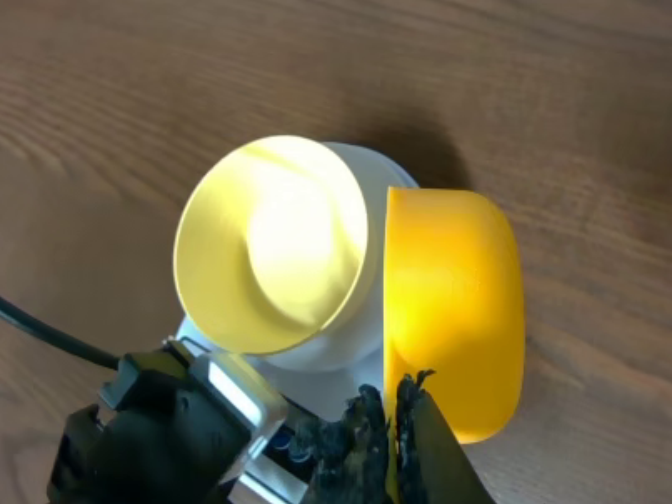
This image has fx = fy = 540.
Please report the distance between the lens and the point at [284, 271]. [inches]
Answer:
13.1 in
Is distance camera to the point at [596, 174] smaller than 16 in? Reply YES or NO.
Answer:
YES
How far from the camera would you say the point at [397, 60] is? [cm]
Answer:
38.1 cm
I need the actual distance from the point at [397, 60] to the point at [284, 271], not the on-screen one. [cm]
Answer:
17.3 cm
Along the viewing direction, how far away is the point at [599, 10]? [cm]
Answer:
32.8 cm
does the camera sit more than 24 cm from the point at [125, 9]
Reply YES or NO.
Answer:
YES
